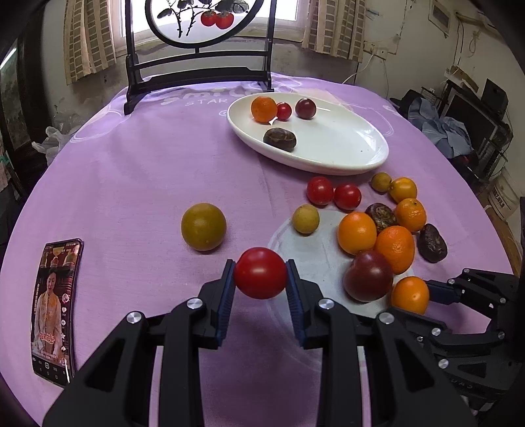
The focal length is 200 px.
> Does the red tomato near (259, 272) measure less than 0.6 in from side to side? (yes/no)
no
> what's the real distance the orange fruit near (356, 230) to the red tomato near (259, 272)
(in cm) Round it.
Roughly 10 cm.
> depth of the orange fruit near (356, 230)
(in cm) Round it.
Around 16 cm.
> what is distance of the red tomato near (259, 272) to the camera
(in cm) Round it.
Depth: 10 cm.
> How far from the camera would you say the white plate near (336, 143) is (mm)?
288 mm from the camera.
